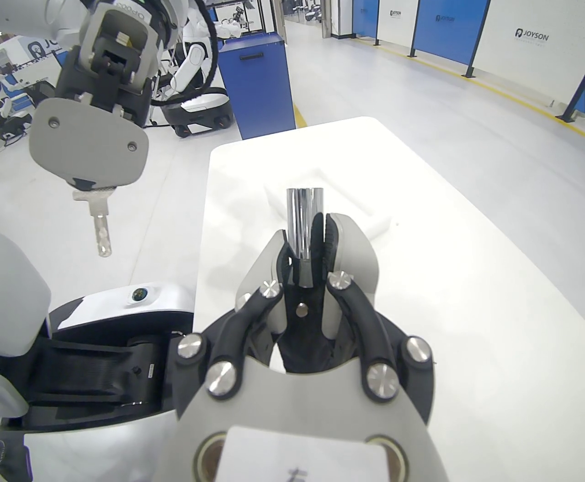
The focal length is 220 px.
Q1. Estimate the distance from the camera to the spot at pixel (349,68). [mm] Use a full sentence.
A1. The distance between the camera and the spot at pixel (349,68) comes out to 3652 mm.

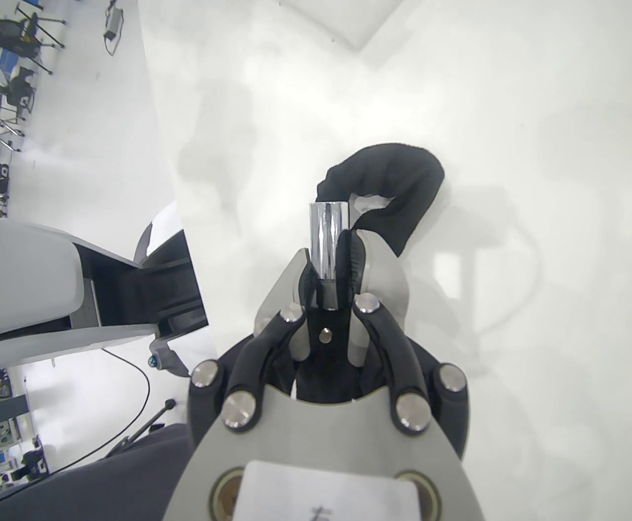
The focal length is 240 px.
Q2. Estimate the distance from the camera to the spot at pixel (418,98). [mm] Use a full sentence.
A2. The distance between the camera and the spot at pixel (418,98) comes out to 152 mm.

